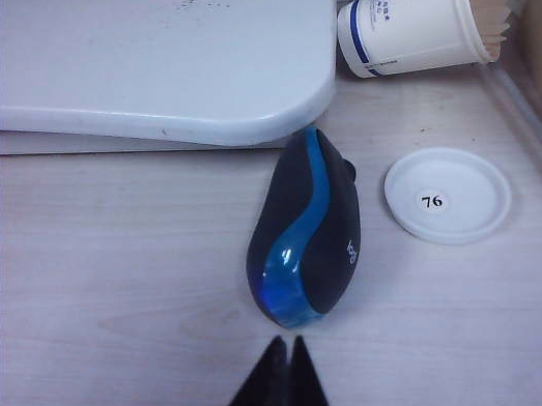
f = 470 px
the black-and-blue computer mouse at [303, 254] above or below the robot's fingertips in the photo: above
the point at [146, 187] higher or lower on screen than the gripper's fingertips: higher
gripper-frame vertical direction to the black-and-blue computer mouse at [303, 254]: down
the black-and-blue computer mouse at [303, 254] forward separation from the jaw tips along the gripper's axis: 8.3 centimetres
